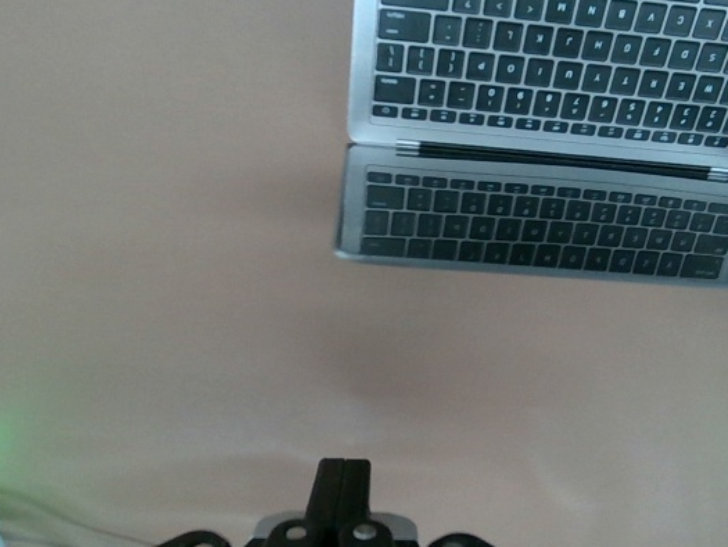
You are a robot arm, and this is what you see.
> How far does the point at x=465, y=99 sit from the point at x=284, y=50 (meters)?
0.116 meters.
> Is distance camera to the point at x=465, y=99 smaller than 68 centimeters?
Yes.
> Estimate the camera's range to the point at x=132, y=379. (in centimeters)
44.1 centimeters.
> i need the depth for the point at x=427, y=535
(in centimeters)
52.4 centimeters.
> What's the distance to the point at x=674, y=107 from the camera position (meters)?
0.347 meters.
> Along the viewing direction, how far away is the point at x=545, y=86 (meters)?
0.339 meters.
